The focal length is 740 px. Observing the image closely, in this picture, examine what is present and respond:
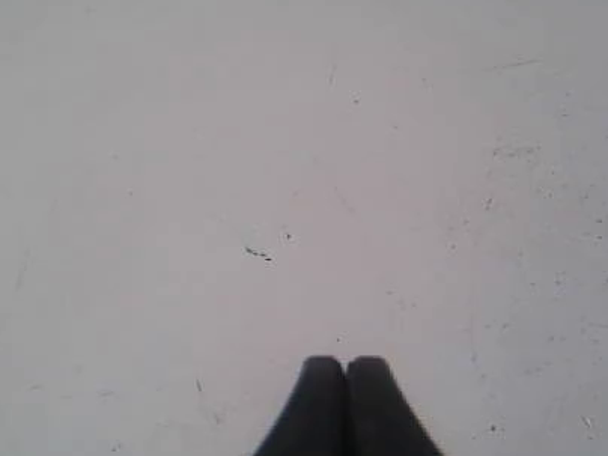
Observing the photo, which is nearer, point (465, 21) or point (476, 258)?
point (476, 258)

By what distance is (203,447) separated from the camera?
0.267 meters

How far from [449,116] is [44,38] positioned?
264 mm

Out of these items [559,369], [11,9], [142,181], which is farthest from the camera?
[11,9]

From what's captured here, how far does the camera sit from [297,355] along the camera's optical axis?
0.288 meters

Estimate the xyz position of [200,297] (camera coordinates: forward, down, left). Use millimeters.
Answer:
(314, 29, 43)

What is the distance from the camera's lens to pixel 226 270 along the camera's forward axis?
323 millimetres

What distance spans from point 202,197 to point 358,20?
0.589 feet

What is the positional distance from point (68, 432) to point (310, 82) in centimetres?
23.0

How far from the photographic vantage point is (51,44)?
0.471 m

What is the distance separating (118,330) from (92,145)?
0.414 ft

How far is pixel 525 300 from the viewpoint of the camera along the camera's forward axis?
0.972 ft

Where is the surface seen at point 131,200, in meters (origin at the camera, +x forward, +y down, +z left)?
(0.360, -0.013, 0.083)

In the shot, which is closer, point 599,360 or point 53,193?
point 599,360

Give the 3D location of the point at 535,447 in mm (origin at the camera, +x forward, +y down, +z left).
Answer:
(253, 75, -79)

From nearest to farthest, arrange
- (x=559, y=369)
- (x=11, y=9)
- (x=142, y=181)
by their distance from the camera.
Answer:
(x=559, y=369), (x=142, y=181), (x=11, y=9)

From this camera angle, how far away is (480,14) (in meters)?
0.458

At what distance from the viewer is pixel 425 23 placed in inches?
17.94

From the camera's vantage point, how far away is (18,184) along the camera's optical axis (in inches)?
14.85

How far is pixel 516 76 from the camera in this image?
0.407m

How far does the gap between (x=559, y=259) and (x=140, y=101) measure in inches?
9.51

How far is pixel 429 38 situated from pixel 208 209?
0.606ft
